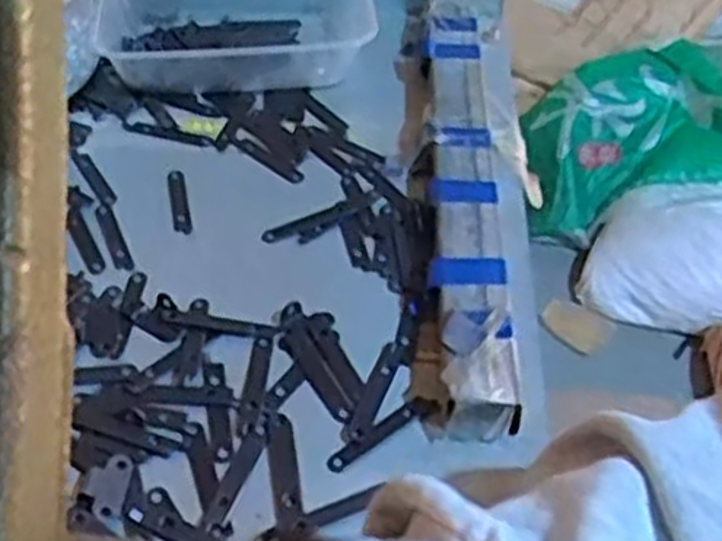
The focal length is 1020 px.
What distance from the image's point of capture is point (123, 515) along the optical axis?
0.374 meters

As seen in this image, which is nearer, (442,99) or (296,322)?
(296,322)

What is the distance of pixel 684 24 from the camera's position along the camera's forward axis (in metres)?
2.015

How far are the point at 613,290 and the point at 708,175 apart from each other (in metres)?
0.283

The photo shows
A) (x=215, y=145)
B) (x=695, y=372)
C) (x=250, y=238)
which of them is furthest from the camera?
(x=695, y=372)

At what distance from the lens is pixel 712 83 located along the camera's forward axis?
179.7 cm

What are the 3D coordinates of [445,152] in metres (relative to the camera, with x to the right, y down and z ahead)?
(0.043, -0.060, 0.519)

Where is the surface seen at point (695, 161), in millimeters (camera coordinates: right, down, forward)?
(559, -185, 1747)

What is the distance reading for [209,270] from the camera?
0.473 meters

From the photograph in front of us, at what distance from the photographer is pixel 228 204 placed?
0.511 metres

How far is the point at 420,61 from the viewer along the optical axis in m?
0.600

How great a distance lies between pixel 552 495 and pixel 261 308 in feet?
0.625

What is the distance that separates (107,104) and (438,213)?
0.716 feet

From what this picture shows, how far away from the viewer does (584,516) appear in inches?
10.84

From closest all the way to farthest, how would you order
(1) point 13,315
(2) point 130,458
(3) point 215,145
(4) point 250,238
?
(1) point 13,315 → (2) point 130,458 → (4) point 250,238 → (3) point 215,145

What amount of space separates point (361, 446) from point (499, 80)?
278mm

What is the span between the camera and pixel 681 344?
158.2cm

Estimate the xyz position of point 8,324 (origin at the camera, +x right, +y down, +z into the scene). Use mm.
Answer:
(-42, 7, 120)

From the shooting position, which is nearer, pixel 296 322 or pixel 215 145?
pixel 296 322

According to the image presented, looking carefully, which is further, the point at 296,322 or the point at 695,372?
the point at 695,372

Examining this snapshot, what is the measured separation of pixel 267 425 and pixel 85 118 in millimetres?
247

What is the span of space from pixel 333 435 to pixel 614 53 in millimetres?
1571

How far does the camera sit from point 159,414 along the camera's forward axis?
1.344ft
